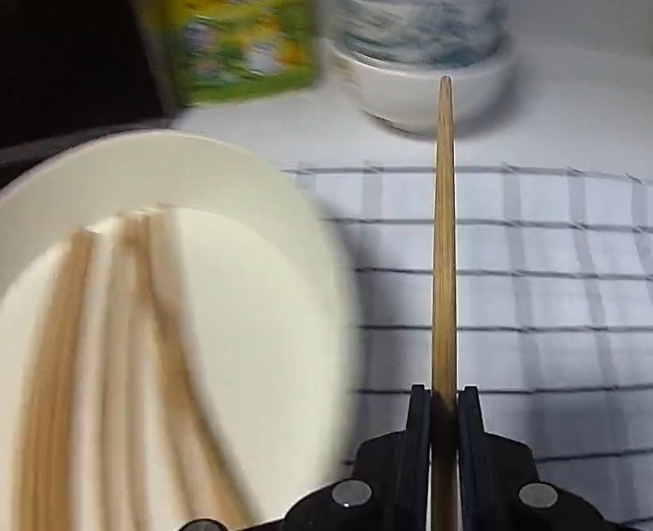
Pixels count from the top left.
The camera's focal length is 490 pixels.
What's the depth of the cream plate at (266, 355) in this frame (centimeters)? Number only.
24.7
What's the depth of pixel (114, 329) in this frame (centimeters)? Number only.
26.8
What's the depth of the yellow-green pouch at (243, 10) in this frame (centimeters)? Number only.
38.5
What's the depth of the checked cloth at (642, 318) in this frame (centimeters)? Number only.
25.1
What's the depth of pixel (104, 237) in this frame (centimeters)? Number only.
31.4
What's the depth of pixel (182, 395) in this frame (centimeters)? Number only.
23.4
